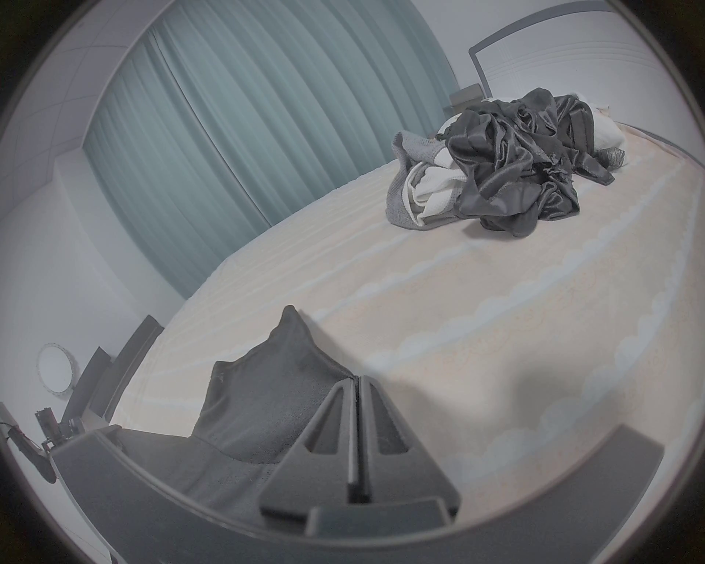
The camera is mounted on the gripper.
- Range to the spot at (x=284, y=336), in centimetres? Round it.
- The spot at (x=284, y=336) sits about 18cm away.
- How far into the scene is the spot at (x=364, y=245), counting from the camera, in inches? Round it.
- The depth is 11in.
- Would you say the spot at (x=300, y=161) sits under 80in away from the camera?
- Yep
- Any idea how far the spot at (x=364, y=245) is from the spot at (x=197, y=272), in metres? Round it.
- Somewhere around 2.23m.
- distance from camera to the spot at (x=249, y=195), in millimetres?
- 1285mm.
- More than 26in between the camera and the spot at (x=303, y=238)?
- Nope
